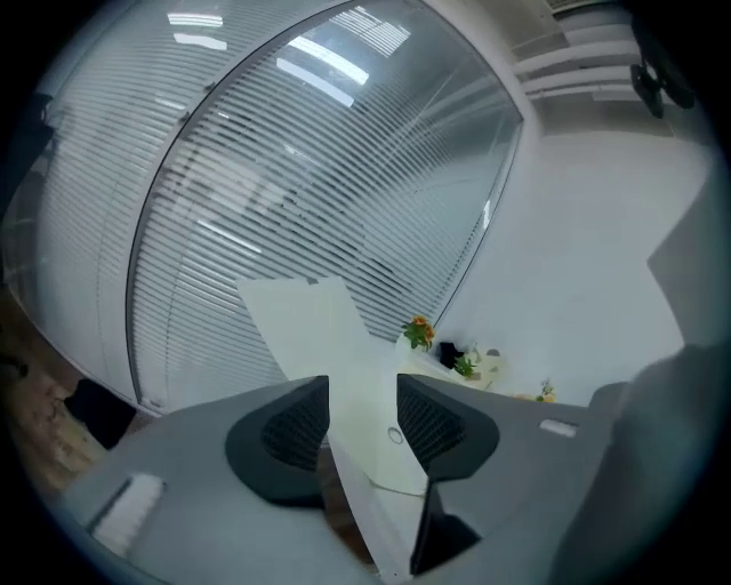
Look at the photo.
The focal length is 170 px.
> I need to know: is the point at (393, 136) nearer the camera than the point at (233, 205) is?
no
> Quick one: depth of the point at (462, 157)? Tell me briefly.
Somewhere near 537 mm.
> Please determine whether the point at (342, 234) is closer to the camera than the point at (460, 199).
yes
